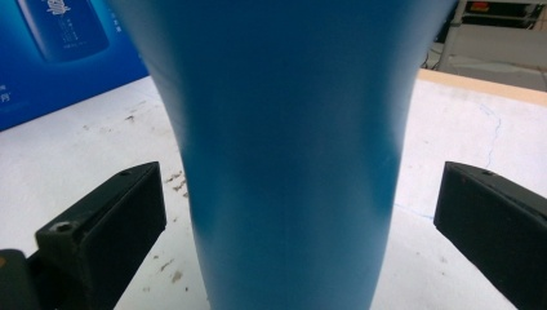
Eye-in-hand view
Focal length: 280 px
Operator: Depth reading at the spot at pixel <84, 101> (centimetres)? Reply in plain English.
Robot: 32.3 cm from the camera.
Operator: Depth reading at the spot at pixel <45, 120> (centimetres)? Reply in plain English.
Robot: 29.1 cm from the camera.
Operator: Depth reading at the spot at pixel <450, 114> (centimetres)? Reply in plain English.
Robot: 26.2 cm from the camera.
Operator: Depth reading at the spot at pixel <529, 225> (centimetres)? Reply in plain English.
Robot: 6.3 cm from the camera.
Operator: Depth reading at the spot at pixel <43, 185> (centimetres)? Reply in plain English.
Robot: 21.2 cm from the camera.
